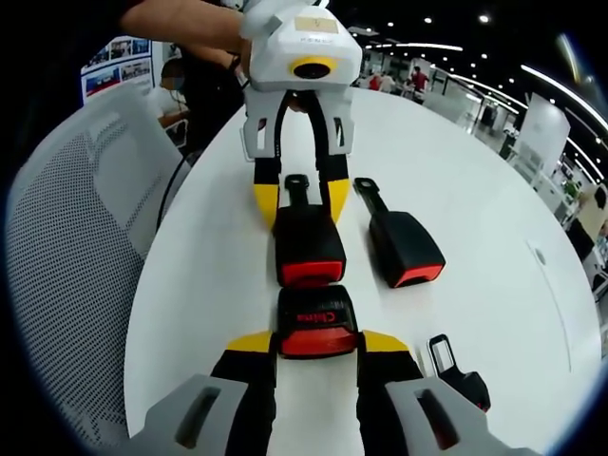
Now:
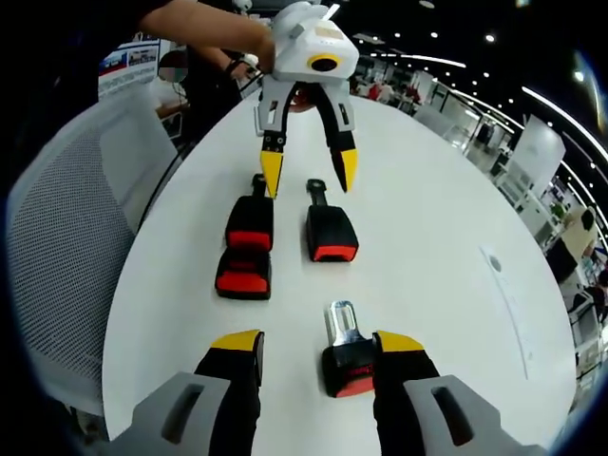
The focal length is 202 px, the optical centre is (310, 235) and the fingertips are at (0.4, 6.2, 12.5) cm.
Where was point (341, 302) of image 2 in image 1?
[437, 336]
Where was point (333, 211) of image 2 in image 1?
[401, 218]
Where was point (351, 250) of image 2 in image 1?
[437, 269]
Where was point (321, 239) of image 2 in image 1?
[405, 260]
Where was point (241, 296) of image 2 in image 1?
[321, 356]
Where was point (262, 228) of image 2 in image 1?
[326, 254]
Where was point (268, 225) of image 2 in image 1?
[334, 249]
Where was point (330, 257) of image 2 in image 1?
[411, 280]
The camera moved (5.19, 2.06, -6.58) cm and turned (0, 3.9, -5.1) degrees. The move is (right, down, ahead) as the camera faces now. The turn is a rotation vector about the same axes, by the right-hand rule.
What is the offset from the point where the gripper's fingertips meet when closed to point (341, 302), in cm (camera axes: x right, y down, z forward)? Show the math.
Match in image 1: (437, 336)
Lens distortion: too large to triangulate
Depth by eye ≈ 20.3 cm
Right of the camera ≈ 3.3 cm
Down from the camera ≈ 7.0 cm
From the fingertips = (right, down, depth) - fingertips = (3.3, 7.0, 20.3) - (0.4, 6.2, 12.5) = (2.9, 0.8, 7.8) cm
Between the fingers? no
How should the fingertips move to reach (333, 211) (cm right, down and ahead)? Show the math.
Match in image 1: (401, 218)
Lens distortion: too large to triangulate
Depth by eye ≈ 25.4 cm
Right of the camera = (x - centre x) × depth / focal length = (333 - 310) × 25.4 / 202 = 2.9 cm
Down from the camera = (y - centre y) × depth / focal length = (211 - 235) × 25.4 / 202 = -3.0 cm
From the fingertips = (right, down, depth) - fingertips = (2.9, -3.0, 25.4) - (0.4, 6.2, 12.5) = (2.5, -9.2, 12.9) cm
Between the fingers? no
